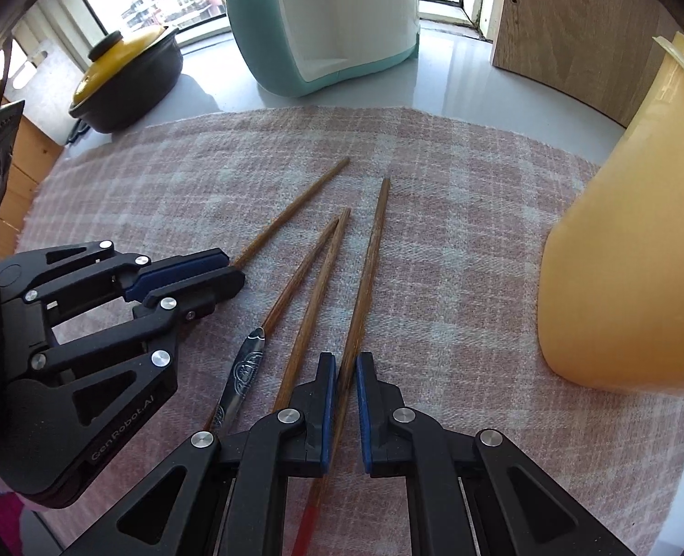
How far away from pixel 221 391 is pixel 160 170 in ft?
0.59

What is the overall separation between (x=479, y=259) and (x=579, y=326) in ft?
0.21

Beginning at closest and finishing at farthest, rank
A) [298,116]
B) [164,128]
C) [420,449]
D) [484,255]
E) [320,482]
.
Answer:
1. [420,449]
2. [320,482]
3. [484,255]
4. [298,116]
5. [164,128]

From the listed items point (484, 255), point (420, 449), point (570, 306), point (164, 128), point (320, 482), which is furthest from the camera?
point (164, 128)

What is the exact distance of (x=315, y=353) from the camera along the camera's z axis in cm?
12.8

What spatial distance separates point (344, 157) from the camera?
6.34 inches

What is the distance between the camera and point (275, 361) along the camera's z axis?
129mm

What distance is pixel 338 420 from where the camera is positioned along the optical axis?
11.6cm

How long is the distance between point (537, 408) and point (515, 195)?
0.12 m

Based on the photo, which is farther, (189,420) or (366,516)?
(189,420)

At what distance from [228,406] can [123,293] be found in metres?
0.07

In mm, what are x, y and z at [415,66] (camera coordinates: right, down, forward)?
(64, -191, 195)

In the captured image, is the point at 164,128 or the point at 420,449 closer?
the point at 420,449

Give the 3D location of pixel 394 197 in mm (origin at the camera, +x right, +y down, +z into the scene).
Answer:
(29, -44, 148)

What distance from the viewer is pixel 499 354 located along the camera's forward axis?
11.7 centimetres

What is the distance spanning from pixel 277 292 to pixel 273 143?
0.347 ft

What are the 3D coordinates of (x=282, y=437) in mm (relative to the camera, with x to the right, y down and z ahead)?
(-17, 45, 70)

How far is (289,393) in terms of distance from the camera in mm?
122

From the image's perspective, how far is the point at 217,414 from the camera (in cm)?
12.1

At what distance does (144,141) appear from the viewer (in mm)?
205

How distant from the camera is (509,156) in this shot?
150mm

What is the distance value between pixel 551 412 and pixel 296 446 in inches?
5.00

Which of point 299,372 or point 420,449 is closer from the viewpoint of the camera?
point 420,449
